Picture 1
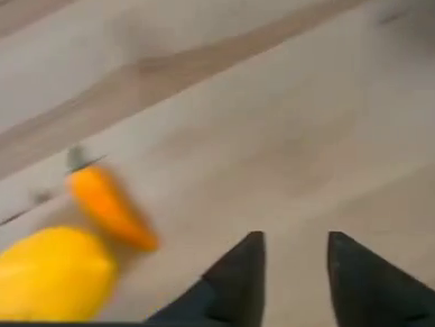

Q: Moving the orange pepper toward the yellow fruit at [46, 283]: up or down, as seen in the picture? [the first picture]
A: down
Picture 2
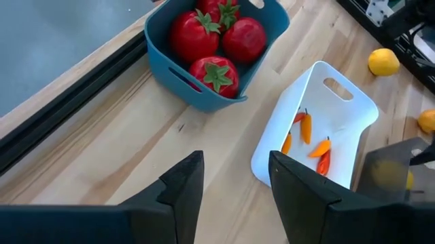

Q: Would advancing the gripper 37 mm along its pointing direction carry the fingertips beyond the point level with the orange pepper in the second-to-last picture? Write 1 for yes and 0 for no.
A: 0
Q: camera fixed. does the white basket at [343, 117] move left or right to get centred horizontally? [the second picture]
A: left
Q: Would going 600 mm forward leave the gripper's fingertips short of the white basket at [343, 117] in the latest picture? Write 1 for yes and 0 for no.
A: 0
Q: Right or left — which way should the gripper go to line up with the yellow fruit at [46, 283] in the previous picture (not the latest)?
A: left
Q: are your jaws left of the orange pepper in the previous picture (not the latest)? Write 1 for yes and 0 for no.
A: 0
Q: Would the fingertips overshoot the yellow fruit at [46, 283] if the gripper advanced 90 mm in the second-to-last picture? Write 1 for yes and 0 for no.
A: 1
